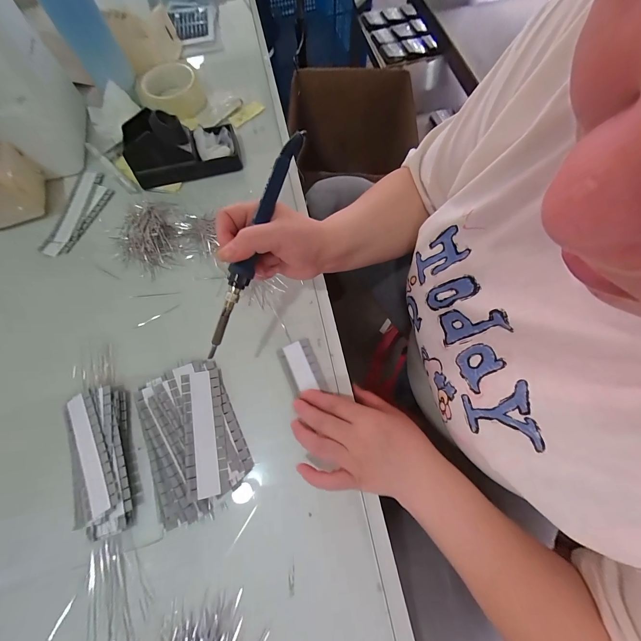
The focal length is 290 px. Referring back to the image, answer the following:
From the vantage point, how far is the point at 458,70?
1.255 meters

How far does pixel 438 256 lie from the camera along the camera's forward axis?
0.952ft

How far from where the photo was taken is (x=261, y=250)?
248 mm

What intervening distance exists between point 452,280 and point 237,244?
19.6 centimetres

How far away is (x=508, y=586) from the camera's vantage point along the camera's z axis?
0.822ft

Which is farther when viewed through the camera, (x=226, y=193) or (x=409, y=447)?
(x=226, y=193)

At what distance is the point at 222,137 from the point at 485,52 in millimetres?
955

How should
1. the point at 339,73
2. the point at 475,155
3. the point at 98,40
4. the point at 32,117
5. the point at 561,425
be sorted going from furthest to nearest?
the point at 339,73
the point at 98,40
the point at 32,117
the point at 475,155
the point at 561,425

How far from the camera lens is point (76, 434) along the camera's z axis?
0.319m

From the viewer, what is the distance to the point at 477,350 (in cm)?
25.7

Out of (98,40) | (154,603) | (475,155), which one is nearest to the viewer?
(475,155)

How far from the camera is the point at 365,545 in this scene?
0.297 m

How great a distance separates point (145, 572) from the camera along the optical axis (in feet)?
0.924

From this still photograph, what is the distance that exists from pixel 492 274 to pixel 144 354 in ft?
1.274

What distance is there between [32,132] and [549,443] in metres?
0.682

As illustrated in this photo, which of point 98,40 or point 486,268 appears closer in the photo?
point 486,268

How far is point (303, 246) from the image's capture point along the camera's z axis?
264mm

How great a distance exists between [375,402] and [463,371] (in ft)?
0.338

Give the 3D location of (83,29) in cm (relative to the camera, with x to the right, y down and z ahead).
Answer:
(-35.6, -43.8, 44.3)

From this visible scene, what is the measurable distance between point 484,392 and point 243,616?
0.968ft

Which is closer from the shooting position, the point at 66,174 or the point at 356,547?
the point at 356,547

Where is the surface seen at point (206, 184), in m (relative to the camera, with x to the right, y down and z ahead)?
(-0.174, -0.208, 0.449)

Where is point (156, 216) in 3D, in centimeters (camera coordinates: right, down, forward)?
(-23.5, -14.9, 42.3)
